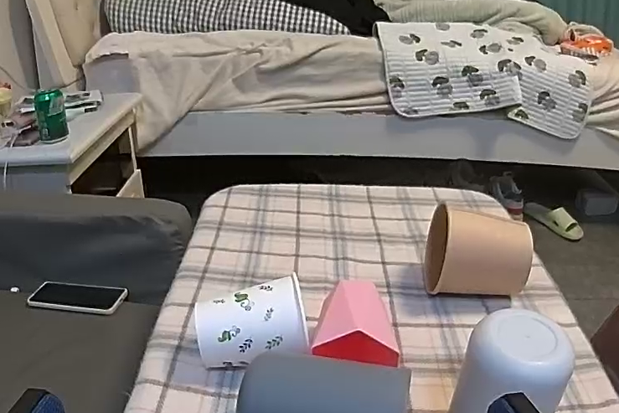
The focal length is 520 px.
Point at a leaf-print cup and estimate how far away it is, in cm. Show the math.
Position in the image: (261, 317)
Endpoints: (197, 335), (304, 312)
Apparent size = sqrt((304 - 197)^2 + (335 - 312)^2) = 109 px
Real size ≈ 8.1 cm
Depth = focal length * real size / apparent size = 520 * 8.1 / 109 = 38.6 cm
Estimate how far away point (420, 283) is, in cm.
49.7
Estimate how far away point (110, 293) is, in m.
0.808
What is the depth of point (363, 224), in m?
0.607
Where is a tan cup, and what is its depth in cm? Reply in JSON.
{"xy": [476, 255], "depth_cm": 43.3}
